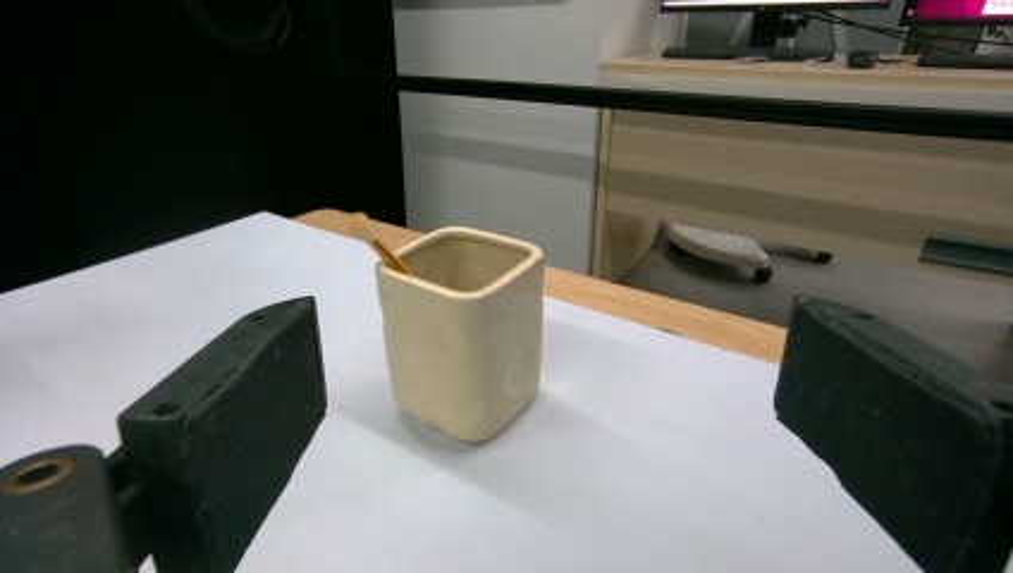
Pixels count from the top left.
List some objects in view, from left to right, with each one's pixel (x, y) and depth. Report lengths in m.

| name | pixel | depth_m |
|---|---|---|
| beige ceramic cup | [464, 330] | 0.271 |
| black keyboard | [679, 51] | 1.469 |
| office chair base | [725, 249] | 1.840 |
| black computer mouse | [856, 58] | 1.174 |
| black keyboard | [971, 60] | 1.144 |

